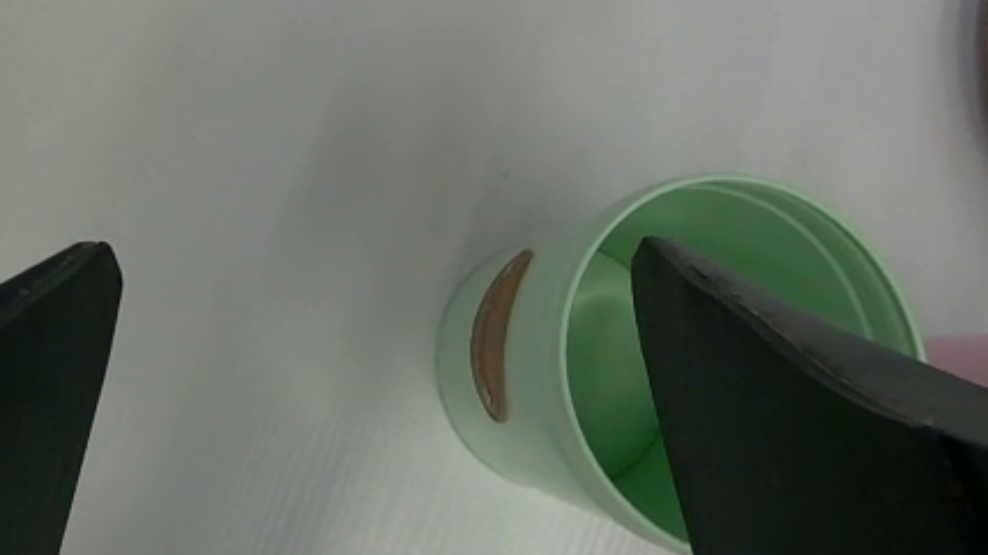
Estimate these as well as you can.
The approach-axis offset between the TCP and the green cup is 3.2 cm.
